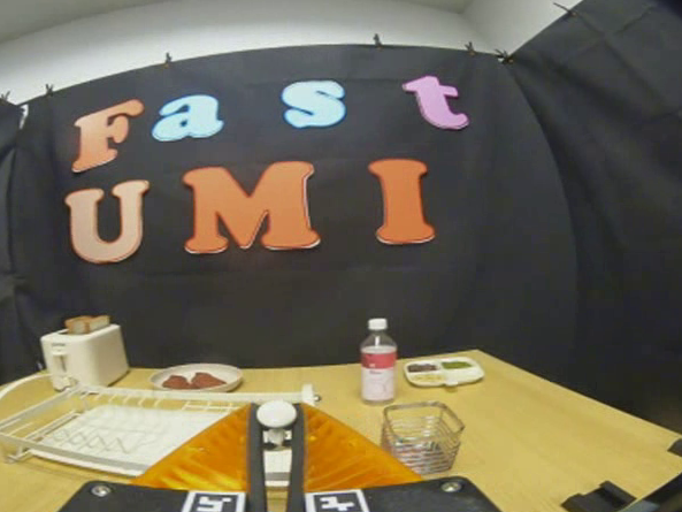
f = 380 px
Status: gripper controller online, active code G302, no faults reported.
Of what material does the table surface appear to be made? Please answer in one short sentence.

The table surface appears to be made of light-coloured wood or a wood-effect laminate.

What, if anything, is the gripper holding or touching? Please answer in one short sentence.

The gripper appears to have a rounded white object between its orange fingers, though it is unclear whether it is holding it.

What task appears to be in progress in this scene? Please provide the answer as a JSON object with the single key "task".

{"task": "tabletop manipulation with kitchen items, though the specific step is unclear"}

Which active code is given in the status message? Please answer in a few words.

Active code G302

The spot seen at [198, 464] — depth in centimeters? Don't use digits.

Nine centimetres.

